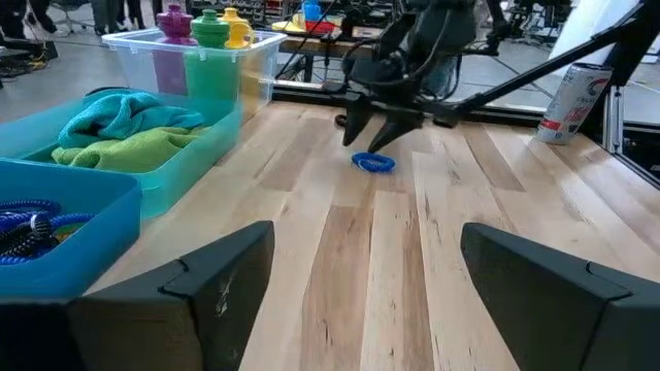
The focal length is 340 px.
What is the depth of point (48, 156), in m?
0.448
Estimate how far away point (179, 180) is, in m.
0.396
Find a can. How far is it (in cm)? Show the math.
Position in the image: (574, 95)
Endpoints: (555, 94), (589, 111)
Span in pixels = sqrt((589 - 555)**2 + (111 - 94)**2) = 38 px
Physical span ~ 7.6 cm
Distance = focal length * physical span / span in pixels = 340 * 7.6 / 38 = 68.0 cm
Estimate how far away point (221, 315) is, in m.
0.071
